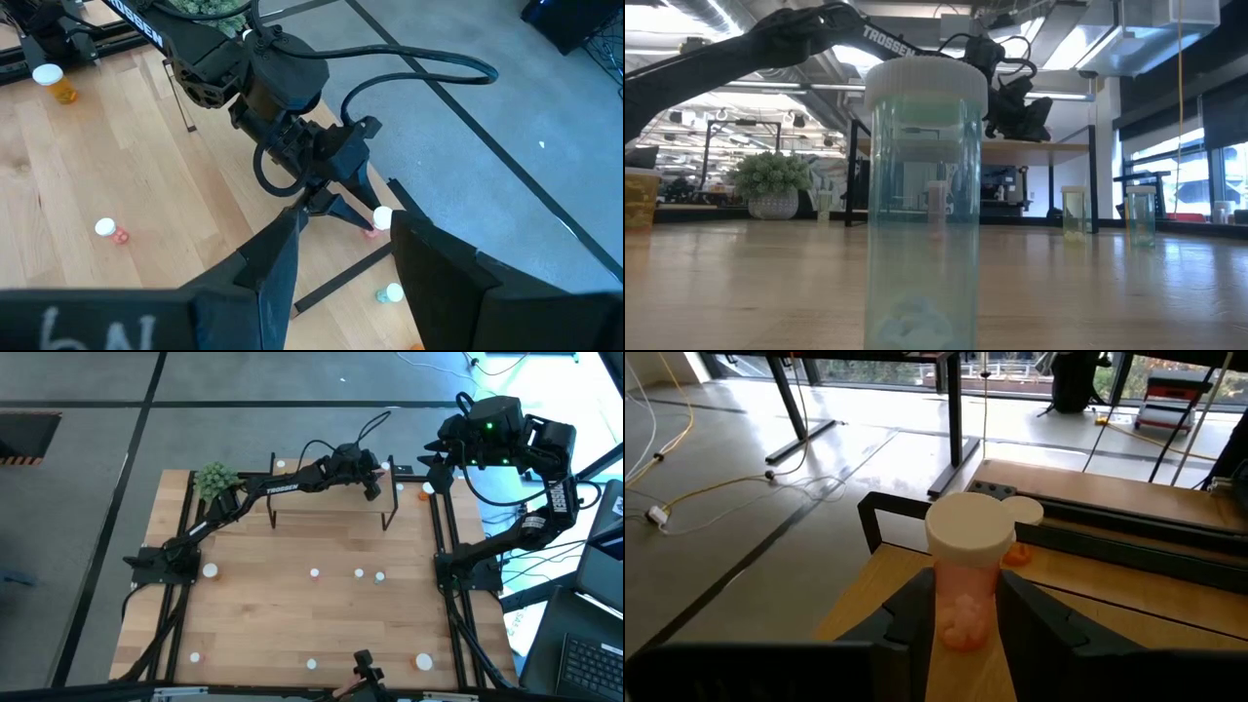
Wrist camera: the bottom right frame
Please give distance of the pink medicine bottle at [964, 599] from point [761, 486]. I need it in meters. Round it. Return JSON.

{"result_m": 2.35}

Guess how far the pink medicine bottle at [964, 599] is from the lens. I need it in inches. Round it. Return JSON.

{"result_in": 4}

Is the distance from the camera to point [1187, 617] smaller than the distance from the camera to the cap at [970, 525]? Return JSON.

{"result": false}

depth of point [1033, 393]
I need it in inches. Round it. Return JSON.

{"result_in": 122}

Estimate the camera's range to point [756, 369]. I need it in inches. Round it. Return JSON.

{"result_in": 142}

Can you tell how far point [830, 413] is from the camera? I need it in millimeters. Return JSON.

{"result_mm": 3026}

